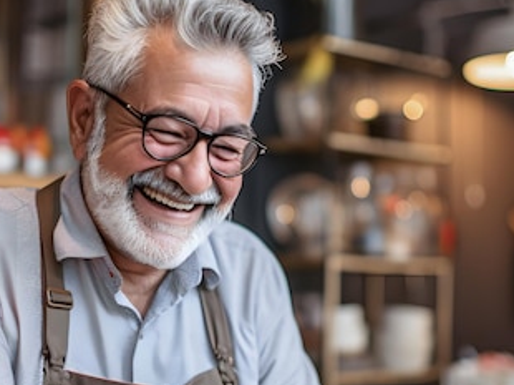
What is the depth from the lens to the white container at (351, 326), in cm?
386.1
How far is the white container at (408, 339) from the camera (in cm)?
404.3
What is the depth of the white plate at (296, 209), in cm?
381.4
